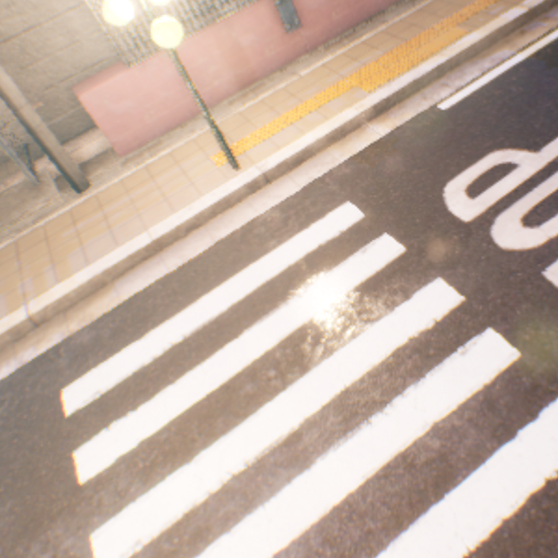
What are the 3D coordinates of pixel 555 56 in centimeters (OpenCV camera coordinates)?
(329, -264, 640)

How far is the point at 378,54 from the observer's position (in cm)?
765

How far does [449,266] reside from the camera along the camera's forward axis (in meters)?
4.97

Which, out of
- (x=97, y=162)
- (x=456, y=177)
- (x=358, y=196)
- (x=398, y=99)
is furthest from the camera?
(x=97, y=162)

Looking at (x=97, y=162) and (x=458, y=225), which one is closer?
(x=458, y=225)

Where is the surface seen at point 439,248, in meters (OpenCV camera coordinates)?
(1.44, -0.28, 5.16)

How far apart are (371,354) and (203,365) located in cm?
151

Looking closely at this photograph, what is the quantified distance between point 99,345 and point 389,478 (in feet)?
10.8

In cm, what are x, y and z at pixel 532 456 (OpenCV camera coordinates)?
(159, 110, 370)

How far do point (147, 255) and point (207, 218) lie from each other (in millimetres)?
730

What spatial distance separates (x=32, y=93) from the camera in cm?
882

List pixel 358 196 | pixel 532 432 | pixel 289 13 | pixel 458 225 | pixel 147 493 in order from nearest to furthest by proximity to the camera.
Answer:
1. pixel 532 432
2. pixel 147 493
3. pixel 458 225
4. pixel 358 196
5. pixel 289 13

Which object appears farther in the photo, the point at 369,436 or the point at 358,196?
the point at 358,196

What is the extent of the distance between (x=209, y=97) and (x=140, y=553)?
5707 millimetres

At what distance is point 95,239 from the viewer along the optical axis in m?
7.14

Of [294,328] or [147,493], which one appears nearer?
[147,493]

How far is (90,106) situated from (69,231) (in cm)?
161

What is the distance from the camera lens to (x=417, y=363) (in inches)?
177

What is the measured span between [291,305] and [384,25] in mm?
5030

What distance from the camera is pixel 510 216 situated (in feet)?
16.6

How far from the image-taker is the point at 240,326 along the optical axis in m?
5.55

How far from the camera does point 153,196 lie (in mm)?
7316

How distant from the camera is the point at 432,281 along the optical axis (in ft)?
16.2
